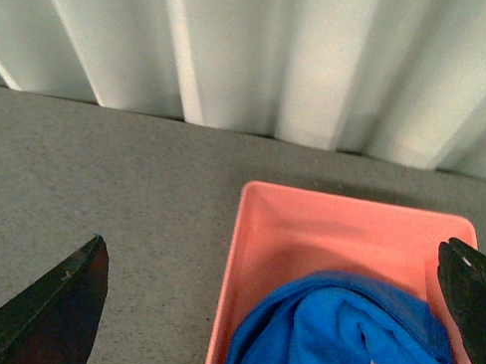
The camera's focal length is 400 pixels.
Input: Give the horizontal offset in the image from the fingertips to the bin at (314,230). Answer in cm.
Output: right 9.2 cm
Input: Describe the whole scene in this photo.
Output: A reddish-orange open container sits on a dark grey surface, with a crumpled blue cloth inside it. Behind it hangs a pale, folded curtain-like backdrop. Dark gripper fingers show at the lower left and right edges.
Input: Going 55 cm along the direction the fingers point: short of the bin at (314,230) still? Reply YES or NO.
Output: NO
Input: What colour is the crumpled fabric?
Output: The crumpled fabric is blue.
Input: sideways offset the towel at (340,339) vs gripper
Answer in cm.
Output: right 9.6 cm
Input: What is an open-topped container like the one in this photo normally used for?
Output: Holding or storing things.
